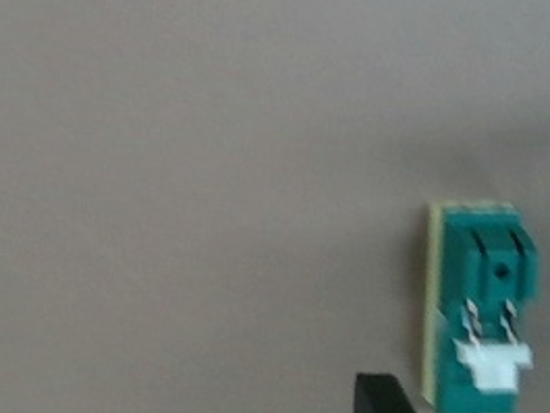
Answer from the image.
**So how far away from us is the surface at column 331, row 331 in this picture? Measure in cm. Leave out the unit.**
50.2

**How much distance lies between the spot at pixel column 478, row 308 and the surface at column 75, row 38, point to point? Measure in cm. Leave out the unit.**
27.0

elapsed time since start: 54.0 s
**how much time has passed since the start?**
54.0 seconds

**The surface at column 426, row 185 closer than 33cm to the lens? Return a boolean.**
false

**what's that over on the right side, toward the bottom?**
it's a teal-green block with a pale yellow backing and a white piece on its front.

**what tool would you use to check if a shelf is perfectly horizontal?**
a spirit level

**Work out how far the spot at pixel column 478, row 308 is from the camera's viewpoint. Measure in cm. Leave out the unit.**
47.3

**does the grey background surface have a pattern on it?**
no, it looks plain, with just some soft shadows.

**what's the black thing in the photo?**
probably a gripper fingertip

